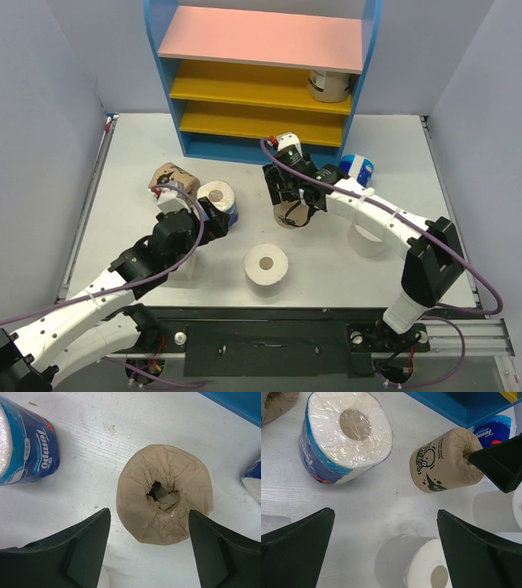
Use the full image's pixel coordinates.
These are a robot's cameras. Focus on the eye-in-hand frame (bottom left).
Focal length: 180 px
1. Sideways, where's the blue-and-white roll at (17, 441) compared to the fingertips?
5.3 inches left
2. How far in the gripper's pointing direction does the blue-and-white roll at (17, 441) lie beyond the fingertips?
2.8 inches
3. The tan roll at (164, 494) right of the gripper?
Yes
4. Robot, how far forward along the approach axis is the tan roll at (164, 494) from your fingertips?
1.8 inches
